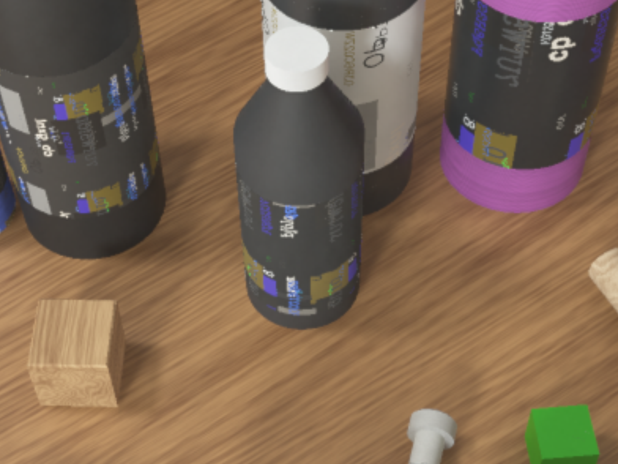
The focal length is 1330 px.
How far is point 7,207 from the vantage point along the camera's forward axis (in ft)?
2.59

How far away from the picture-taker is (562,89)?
72.2cm

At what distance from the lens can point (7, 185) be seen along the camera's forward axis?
784 mm

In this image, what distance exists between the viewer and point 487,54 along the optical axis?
0.71m

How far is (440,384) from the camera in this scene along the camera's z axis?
2.405 feet

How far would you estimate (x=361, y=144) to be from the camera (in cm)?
66.5

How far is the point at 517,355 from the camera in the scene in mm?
744
